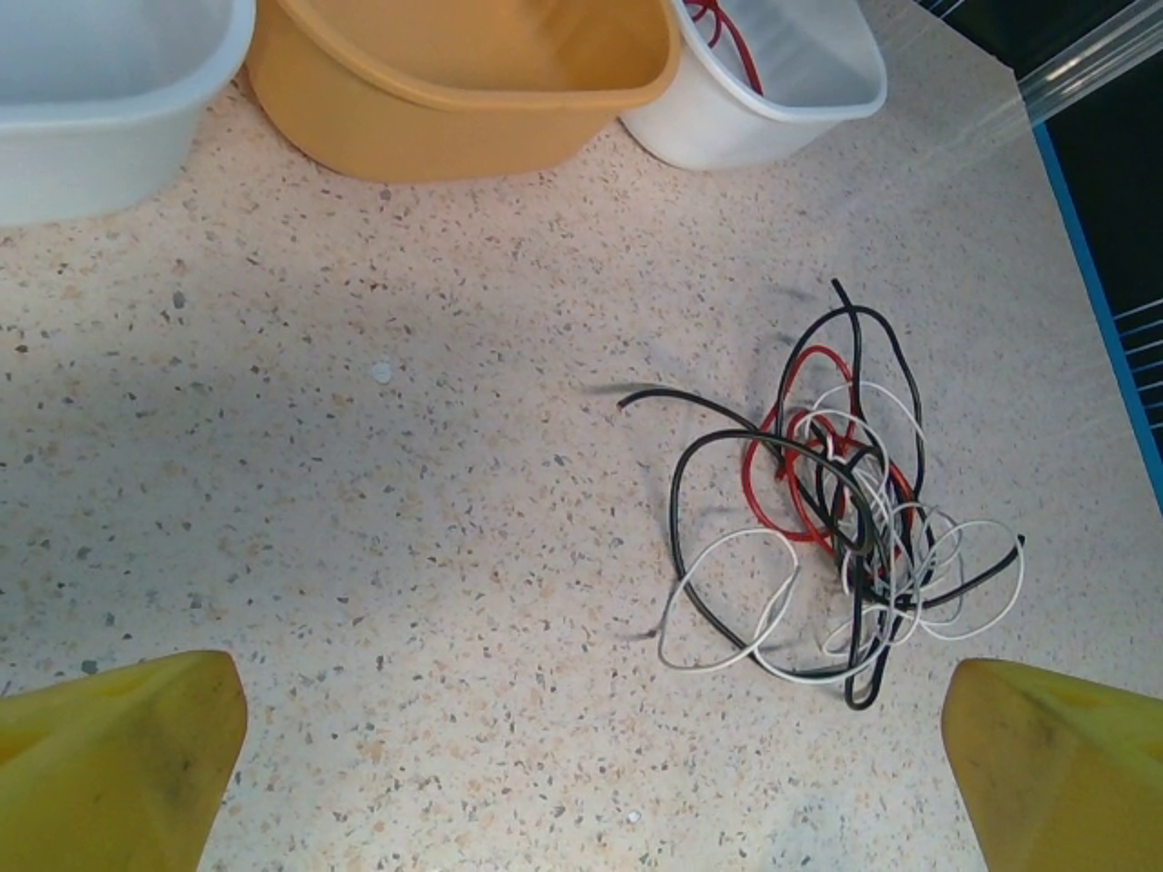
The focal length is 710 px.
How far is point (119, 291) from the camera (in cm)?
20.3
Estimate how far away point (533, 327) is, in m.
0.281
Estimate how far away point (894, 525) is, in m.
0.357
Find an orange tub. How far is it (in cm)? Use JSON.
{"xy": [406, 89], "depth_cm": 19.8}
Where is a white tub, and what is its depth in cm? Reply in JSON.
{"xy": [106, 80], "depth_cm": 21.4}
